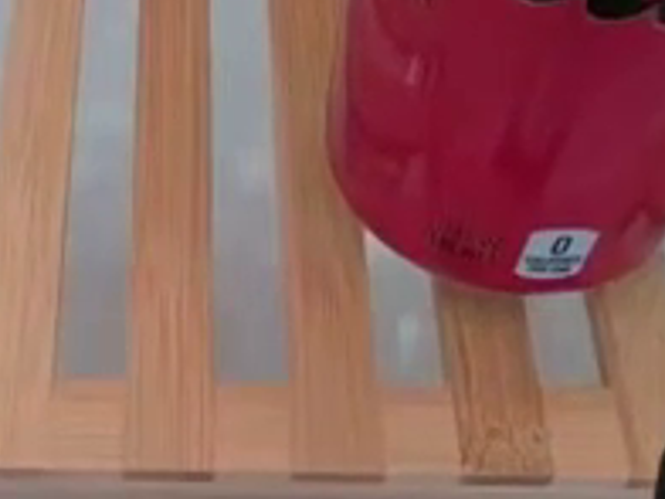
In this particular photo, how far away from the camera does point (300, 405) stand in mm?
181

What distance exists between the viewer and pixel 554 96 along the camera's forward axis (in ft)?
0.499

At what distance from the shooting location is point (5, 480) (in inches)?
6.62

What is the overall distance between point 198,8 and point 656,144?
105mm

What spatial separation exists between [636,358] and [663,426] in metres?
0.013

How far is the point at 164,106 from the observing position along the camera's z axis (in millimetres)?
214

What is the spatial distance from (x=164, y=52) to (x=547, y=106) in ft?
0.309

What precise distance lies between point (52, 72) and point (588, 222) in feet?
0.346

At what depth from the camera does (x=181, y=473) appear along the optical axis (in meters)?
0.172

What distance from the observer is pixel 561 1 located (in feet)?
0.459

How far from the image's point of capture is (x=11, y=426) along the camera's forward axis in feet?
0.563

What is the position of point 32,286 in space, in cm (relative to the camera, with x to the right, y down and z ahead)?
(-5.2, 0.6, 18.7)

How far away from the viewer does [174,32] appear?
0.225m

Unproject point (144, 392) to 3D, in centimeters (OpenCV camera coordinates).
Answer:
(-3.1, 2.3, 17.8)

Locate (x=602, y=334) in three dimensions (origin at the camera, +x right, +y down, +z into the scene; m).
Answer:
(0.045, 0.015, 0.197)

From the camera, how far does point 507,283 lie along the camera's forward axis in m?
0.187

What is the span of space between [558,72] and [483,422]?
62 millimetres
